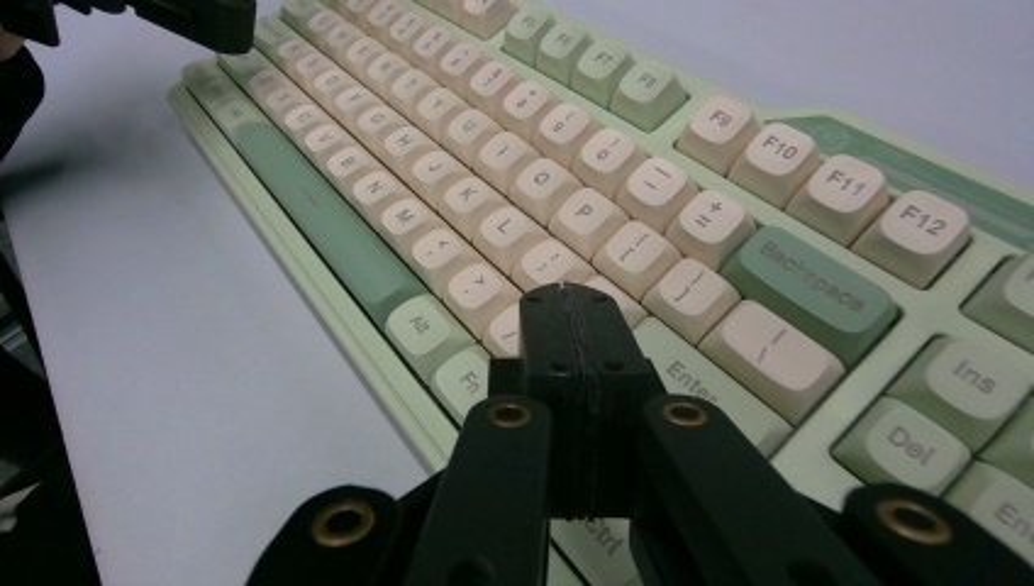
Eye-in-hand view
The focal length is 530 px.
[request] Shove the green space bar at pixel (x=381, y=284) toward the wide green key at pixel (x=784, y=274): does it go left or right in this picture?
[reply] Right
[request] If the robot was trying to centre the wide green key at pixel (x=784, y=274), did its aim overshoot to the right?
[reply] No
